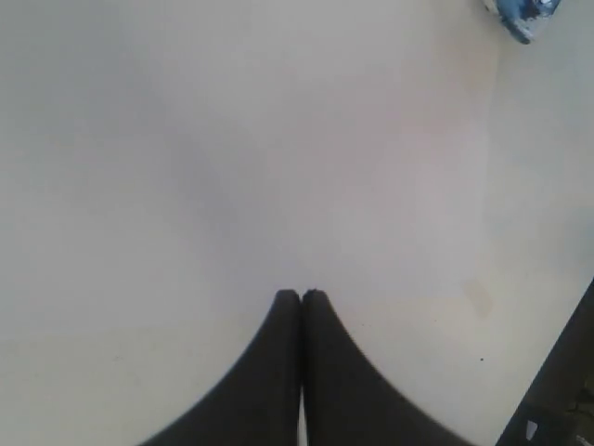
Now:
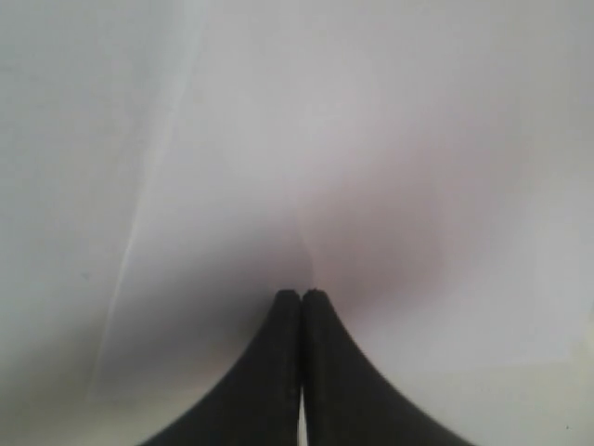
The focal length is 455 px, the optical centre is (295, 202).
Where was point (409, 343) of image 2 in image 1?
[261, 287]
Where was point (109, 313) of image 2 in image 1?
out of view
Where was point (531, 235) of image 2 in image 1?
[378, 189]
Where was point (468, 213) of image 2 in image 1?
[300, 177]
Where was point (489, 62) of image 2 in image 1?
[290, 56]
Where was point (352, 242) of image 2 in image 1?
[180, 211]
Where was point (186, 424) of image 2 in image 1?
on the gripper
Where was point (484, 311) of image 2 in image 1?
[340, 256]
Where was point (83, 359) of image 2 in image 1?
out of view
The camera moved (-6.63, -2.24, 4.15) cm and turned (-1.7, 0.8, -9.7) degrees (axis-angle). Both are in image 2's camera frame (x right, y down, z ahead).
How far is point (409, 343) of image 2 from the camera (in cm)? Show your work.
Match in image 1: (261, 287)
Lens distortion: small
Corrected for the turn = (261, 287) rotated by (1.7, -0.8, 9.7) degrees = (242, 266)
Parallax in x = 242 − 409 = -167 px
Pixels from centre = 242 − 295 = -53 px
Depth = (focal length × move right − pixels from centre × move ahead) / parallax = (455 × (-6.63) − (-53) × 4.15) / (-167) = (-3016.65 − (-219.95)) / (-167) = -2796.7 / (-167) = 16.7 cm
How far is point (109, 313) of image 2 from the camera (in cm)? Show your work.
Match in image 1: out of view, so can't triangulate
Estimated depth ≈ 9.9 cm
